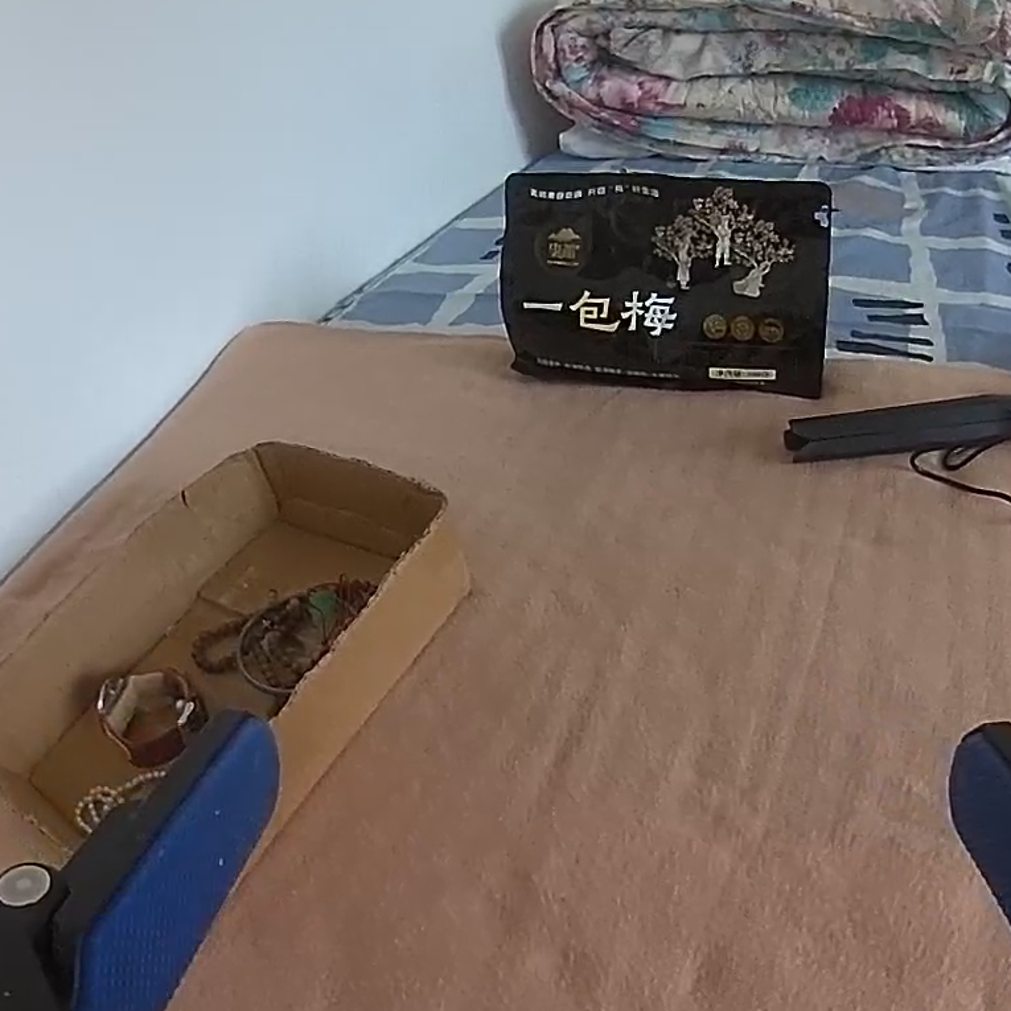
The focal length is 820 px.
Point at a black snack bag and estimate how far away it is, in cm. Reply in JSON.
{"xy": [633, 279], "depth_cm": 56.1}
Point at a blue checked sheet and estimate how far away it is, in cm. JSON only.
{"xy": [999, 267], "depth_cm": 75.7}
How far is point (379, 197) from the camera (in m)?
0.89
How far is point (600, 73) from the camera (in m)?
1.07
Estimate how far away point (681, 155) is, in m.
1.11
